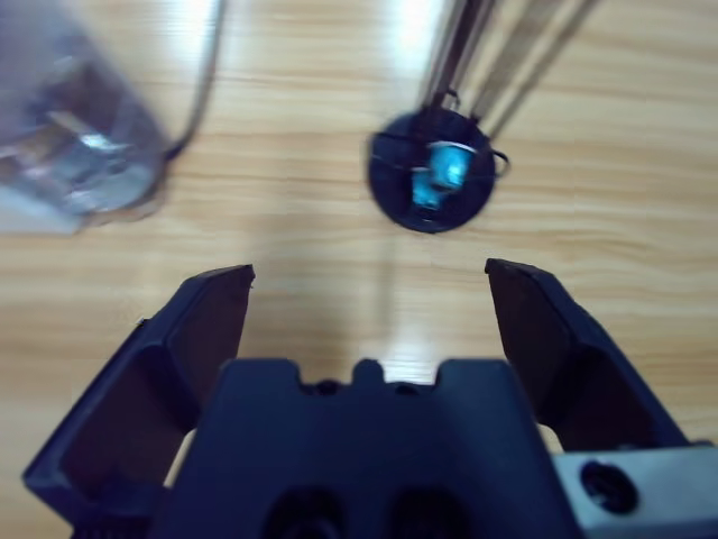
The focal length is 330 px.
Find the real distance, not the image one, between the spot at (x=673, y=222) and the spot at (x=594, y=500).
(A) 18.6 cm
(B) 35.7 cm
B
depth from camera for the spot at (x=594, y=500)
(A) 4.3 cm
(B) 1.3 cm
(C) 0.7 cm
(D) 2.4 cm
A
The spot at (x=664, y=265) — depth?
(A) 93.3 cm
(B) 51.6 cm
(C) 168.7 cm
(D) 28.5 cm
D
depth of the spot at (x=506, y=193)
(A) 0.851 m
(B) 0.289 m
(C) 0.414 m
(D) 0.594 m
B
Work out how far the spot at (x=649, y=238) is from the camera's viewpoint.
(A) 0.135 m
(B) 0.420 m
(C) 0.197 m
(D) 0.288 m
D
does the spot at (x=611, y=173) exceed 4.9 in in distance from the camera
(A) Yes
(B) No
A
